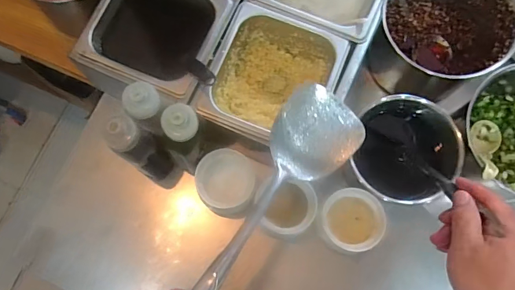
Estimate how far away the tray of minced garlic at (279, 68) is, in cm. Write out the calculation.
Edges: (296, 21), (246, 136)
True size ≈ 17.6 cm
Size in pixels = √((296 - 246)² + (136 - 21)²) = 125 px
Focal length ≈ 400 px
Distance = focal length · true size / size in pixels = 400 · 17.6 / 125 = 56.3 cm
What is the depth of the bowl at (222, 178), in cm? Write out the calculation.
Edges: (226, 147), (226, 217)
True size ≈ 10.1 cm
Size in pixels = 217 - 147 = 70 px
Distance = focal length · true size / size in pixels = 400 · 10.1 / 70 = 57.7 cm
